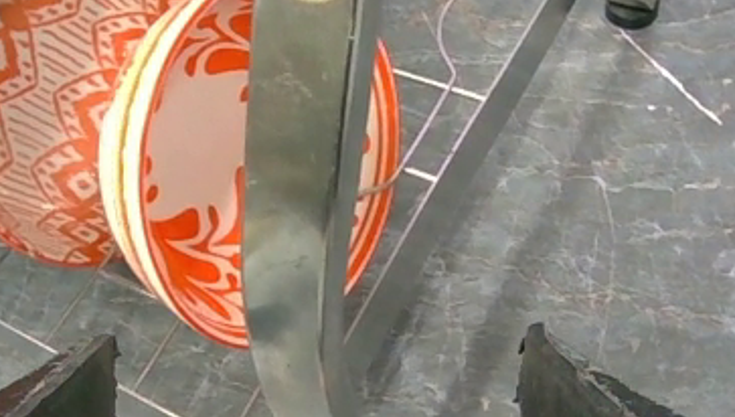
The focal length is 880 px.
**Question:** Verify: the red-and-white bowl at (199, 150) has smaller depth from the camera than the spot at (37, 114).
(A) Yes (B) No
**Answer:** A

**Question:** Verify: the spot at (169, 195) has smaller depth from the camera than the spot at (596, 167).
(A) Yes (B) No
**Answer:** A

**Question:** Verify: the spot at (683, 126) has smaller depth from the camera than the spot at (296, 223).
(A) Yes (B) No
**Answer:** B

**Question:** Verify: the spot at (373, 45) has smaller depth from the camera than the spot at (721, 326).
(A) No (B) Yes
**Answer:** B

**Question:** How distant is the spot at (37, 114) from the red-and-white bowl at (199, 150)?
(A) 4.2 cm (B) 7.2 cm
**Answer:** B

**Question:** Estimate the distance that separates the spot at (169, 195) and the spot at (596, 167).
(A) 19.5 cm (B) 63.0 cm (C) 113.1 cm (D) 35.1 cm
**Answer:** A

